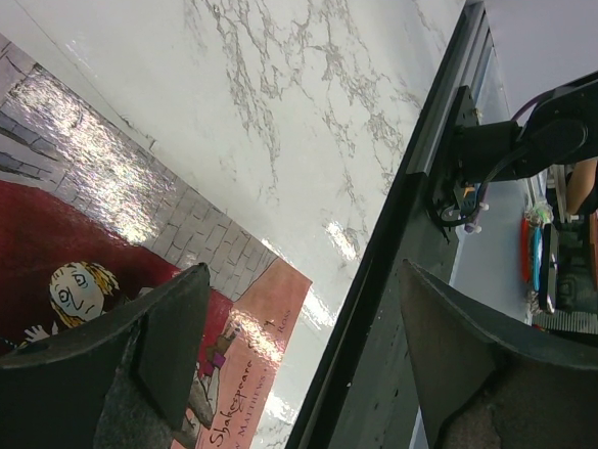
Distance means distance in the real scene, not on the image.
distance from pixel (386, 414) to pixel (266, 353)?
15.5cm
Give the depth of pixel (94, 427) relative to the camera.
7.0cm
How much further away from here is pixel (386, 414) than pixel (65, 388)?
24.0cm
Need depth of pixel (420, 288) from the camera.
12.0cm
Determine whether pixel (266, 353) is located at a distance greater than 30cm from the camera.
No
